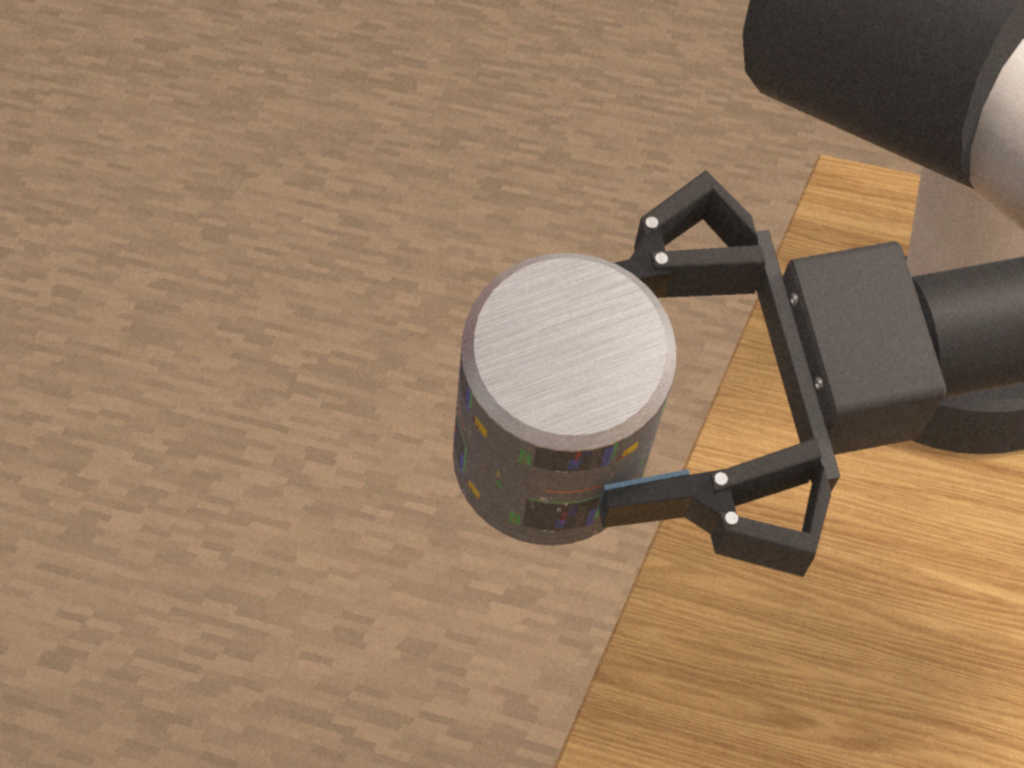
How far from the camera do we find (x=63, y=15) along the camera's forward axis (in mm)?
2993

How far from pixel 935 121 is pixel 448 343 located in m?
1.649

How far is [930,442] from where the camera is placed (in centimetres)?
106.5

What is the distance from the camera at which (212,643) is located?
2.132 m

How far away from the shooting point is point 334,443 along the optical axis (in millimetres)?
2350

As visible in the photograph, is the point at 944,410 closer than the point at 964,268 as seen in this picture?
No

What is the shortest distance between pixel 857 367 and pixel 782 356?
1.39 inches

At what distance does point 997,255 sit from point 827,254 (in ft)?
0.771

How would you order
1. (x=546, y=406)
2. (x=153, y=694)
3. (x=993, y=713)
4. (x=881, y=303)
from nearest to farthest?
(x=546, y=406)
(x=881, y=303)
(x=993, y=713)
(x=153, y=694)

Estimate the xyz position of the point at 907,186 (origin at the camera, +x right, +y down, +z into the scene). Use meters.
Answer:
(0.221, -0.110, 1.236)

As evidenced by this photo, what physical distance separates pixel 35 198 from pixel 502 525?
6.404ft

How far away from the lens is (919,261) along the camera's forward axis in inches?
41.30

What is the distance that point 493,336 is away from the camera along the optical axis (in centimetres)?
75.5

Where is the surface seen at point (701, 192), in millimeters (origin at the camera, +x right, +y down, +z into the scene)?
(71, -72, 828)

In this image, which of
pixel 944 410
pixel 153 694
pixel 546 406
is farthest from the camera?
pixel 153 694

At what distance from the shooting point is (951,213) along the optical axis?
1.015 meters

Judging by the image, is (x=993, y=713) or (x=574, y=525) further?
(x=993, y=713)

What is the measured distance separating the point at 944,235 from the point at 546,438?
35.0cm

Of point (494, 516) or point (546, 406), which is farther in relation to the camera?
point (494, 516)

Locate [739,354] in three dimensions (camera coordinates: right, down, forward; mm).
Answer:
(116, -15, 1124)

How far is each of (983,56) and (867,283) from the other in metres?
0.100

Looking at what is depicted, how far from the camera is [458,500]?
2.286m

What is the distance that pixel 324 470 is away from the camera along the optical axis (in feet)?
7.606
